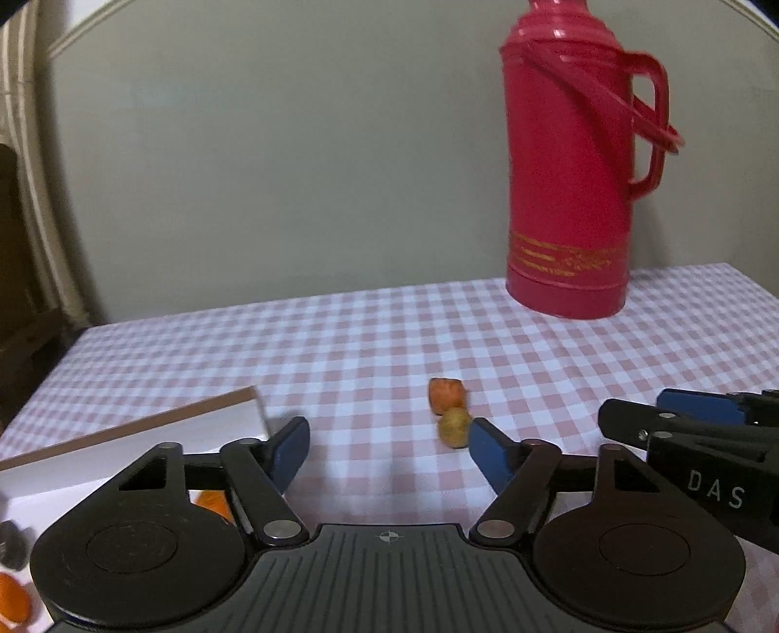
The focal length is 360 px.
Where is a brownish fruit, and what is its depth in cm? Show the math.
Pixel: (444, 392)
Opposite edges: (428, 396), (466, 396)
Span in the image = 466 - 428 = 38 px
Actual span ≈ 2.7 cm
Distance = focal length · actual span / span in the image = 360 · 2.7 / 38 = 25.6 cm
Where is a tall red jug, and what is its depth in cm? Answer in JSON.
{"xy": [574, 115], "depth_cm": 25.1}
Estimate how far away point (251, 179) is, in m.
0.43
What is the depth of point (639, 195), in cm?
27.8
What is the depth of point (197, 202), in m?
0.44
